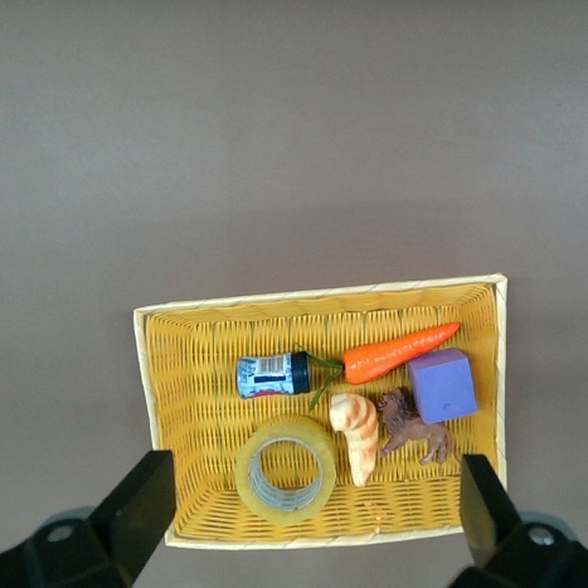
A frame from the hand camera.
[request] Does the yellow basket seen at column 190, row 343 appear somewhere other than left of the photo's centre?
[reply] No
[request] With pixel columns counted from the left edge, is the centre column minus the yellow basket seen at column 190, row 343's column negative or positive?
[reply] Positive
